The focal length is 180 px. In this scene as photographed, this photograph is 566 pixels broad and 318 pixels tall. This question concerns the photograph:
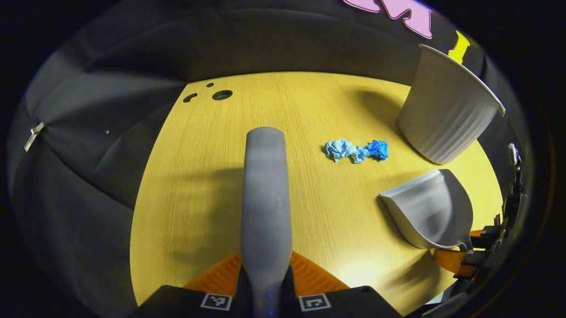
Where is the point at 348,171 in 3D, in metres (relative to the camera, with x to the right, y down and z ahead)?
(0.109, 0.022, 0.275)

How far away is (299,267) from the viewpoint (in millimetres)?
102

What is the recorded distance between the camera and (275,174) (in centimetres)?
12.5

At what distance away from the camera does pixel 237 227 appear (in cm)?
20.9

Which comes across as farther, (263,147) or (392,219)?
(392,219)

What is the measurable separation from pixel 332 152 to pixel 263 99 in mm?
226

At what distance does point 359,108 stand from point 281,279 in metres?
0.427

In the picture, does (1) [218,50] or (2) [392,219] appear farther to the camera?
(1) [218,50]

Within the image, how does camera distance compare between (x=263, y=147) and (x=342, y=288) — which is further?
(x=263, y=147)

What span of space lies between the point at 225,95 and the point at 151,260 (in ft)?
1.439

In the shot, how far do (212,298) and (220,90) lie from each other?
1.615 feet

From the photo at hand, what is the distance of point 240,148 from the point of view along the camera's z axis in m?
0.296

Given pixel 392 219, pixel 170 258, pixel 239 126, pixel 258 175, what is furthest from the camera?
pixel 239 126

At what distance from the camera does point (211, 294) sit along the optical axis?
0.057 meters

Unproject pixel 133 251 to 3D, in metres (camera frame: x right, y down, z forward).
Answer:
(-0.233, 0.161, 0.158)

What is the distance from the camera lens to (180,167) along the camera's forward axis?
266mm

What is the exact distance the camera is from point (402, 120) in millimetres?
333

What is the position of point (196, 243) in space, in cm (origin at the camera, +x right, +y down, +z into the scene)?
(-11.5, 12.9, 18.9)

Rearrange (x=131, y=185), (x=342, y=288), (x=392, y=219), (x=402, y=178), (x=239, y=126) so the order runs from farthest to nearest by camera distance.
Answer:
(x=131, y=185) > (x=239, y=126) > (x=402, y=178) > (x=392, y=219) > (x=342, y=288)

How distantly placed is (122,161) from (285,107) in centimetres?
54.7

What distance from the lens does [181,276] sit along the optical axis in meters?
0.153

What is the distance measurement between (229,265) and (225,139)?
0.256m

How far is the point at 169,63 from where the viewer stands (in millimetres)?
336
